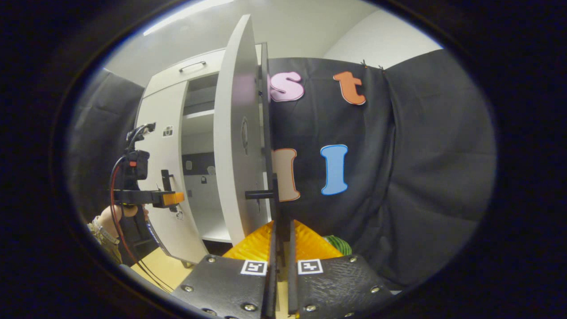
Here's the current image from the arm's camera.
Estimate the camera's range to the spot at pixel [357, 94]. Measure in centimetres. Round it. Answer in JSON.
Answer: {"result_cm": 69}
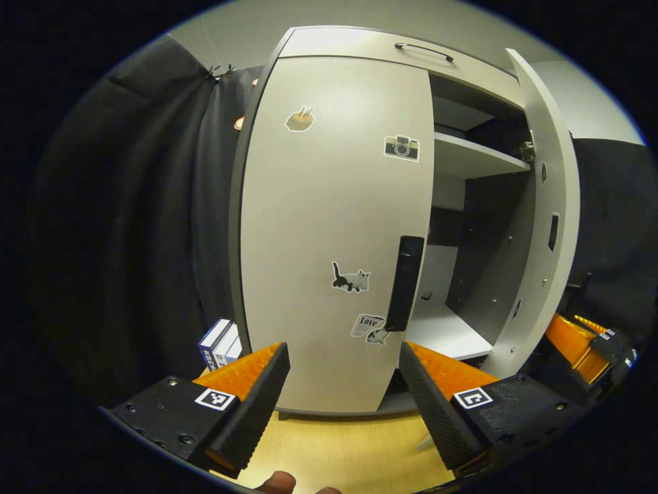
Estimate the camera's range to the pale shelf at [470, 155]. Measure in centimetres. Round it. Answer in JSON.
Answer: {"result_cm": 30}
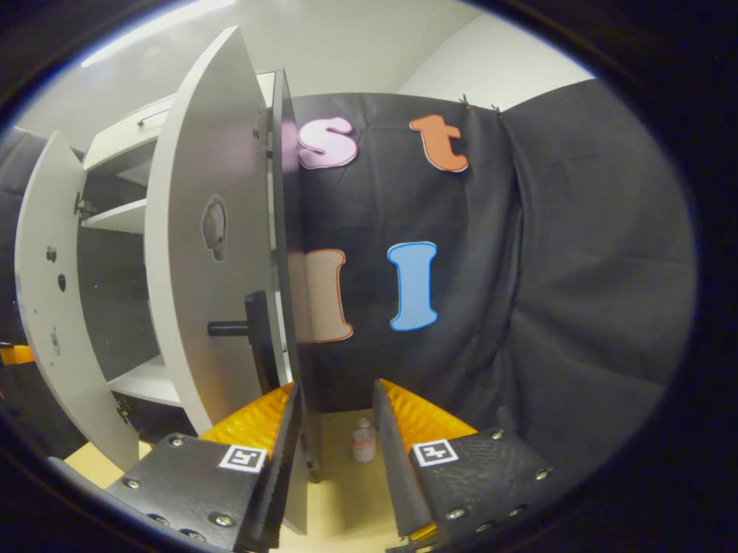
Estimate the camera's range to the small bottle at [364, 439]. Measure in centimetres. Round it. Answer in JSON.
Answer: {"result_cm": 49}
